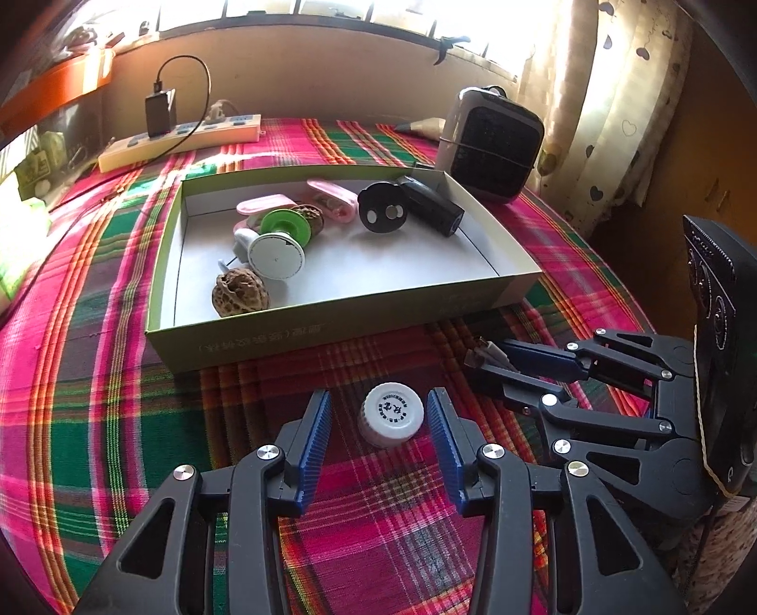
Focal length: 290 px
Which way would you flick the small white bottle located at column 393, row 414, left or right from the camera's view, to widen its gap to the power strip? Format: JSON -> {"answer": "right"}
Does moving the small white bottle located at column 393, row 414 a short way to the right in the image take it farther from the power strip? Format: JSON -> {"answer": "yes"}
